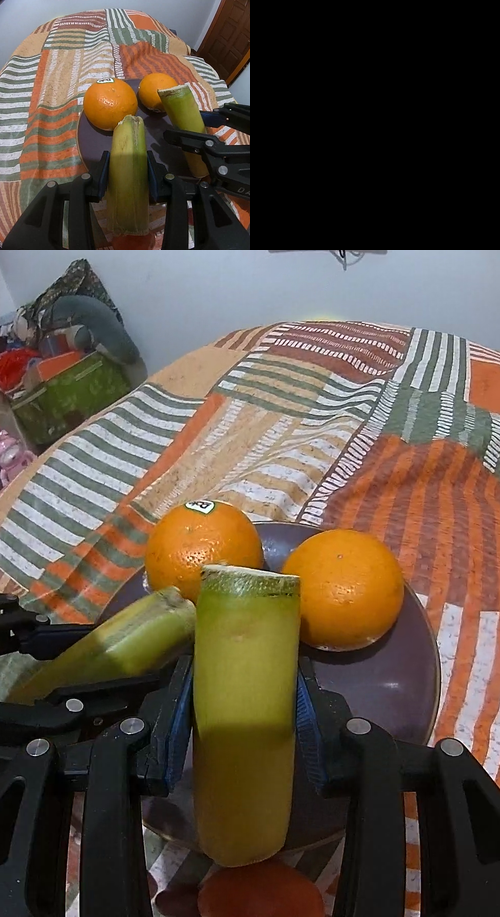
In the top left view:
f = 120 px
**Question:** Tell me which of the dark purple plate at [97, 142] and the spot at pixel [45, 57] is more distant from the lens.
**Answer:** spot at pixel [45, 57]

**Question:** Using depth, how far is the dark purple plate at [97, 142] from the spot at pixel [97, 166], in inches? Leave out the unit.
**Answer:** 2.1

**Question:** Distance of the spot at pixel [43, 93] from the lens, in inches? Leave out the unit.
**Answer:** 6.6

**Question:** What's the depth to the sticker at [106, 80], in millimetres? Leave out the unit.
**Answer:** 128

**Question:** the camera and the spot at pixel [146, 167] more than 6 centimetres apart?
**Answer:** Yes

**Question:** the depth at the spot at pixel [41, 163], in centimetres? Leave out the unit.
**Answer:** 12.1

